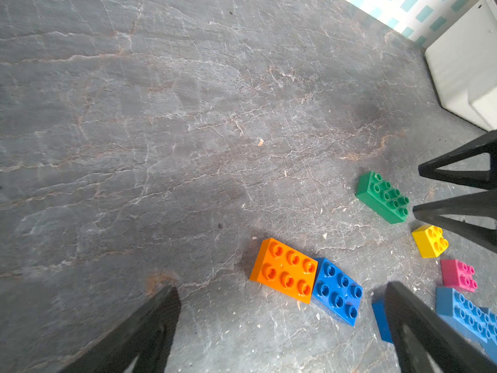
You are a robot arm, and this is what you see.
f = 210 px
Prompt: Tap the yellow brick near (430,242) on its left side, camera view. Does the yellow brick near (430,242) end up closer or farther, relative to the orange brick near (283,269)?
A) closer B) farther
Response: B

Prompt: After the wrist spins the camera 180 degrees about its viewing axis, where does the pink brick near (457,272) appear, left or right?
A) right B) left
Response: B

Prompt: If this shot were displayed mirrored, like a selfie preview, is the orange brick near (283,269) on the left or right of the pink brick near (457,272)?
A) right B) left
Response: A

Prompt: With x growing to the right, is centre_x minus the yellow brick near (430,242)'s x greater than zero?
A) no B) yes
Response: A

Prompt: Would a small leftward shift of the gripper, as seen by the wrist camera, take it toward or away from the green brick near (383,198)?
A) away from B) toward
Response: A

